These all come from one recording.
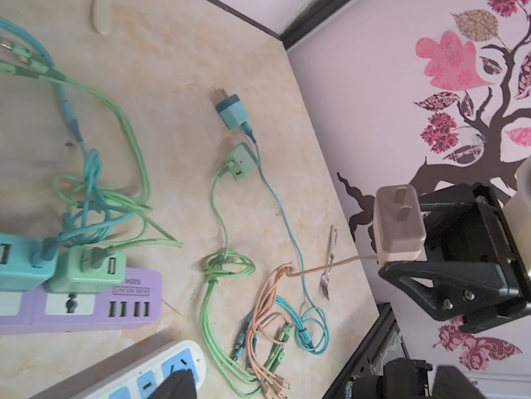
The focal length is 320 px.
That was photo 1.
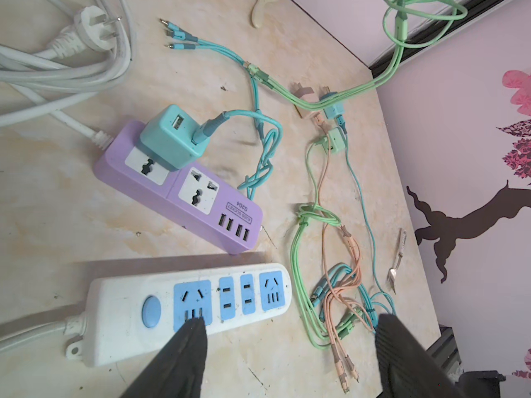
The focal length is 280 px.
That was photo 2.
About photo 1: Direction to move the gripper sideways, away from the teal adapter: right.
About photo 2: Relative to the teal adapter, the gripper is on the right.
